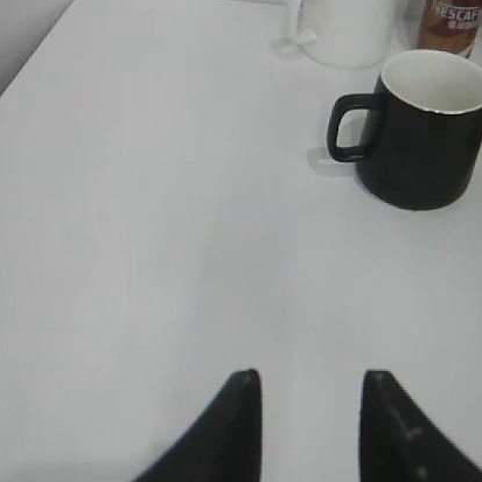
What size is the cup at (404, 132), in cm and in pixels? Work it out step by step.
Actual size ≈ 11.8 cm
Opposite edges: (384, 200), (429, 50)
Size in the image = √((429 - 384)² + (200 - 50)²) = 157 px
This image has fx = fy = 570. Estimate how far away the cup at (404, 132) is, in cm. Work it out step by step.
Distance from the camera = focal length · actual size / size in the image = 570 · 11.8 / 157 = 42.8 cm
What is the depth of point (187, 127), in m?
0.479
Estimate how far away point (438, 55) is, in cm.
43.6
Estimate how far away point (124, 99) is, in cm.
49.8
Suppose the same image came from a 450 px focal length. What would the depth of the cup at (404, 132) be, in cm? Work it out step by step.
Distance from the camera = focal length · actual size / size in the image = 450 · 11.8 / 157 = 33.8 cm
